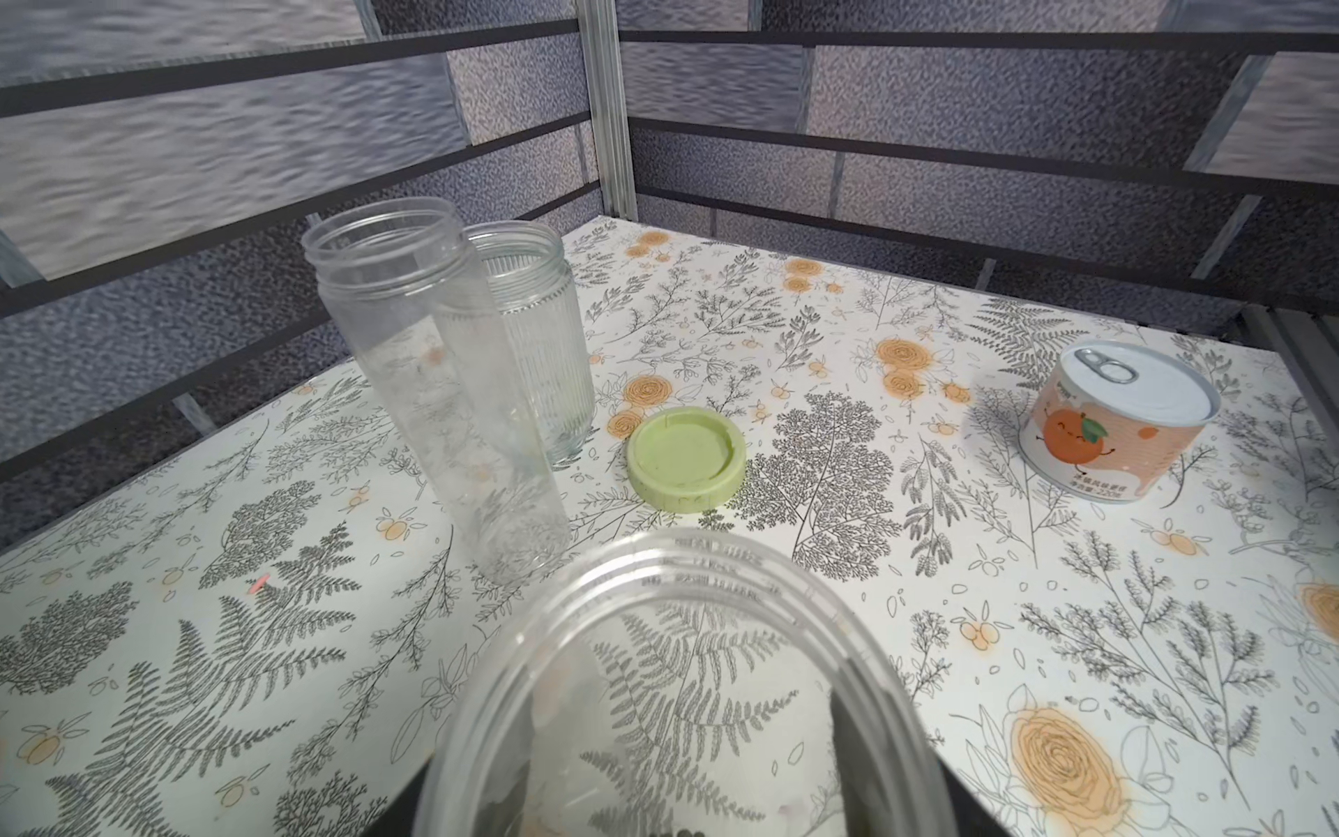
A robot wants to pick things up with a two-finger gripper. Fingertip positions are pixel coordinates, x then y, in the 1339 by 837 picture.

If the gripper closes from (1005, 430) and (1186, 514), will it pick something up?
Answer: No

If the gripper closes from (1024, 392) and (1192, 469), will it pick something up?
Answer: Yes

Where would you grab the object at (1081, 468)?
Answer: [[1028, 385], [1200, 461]]

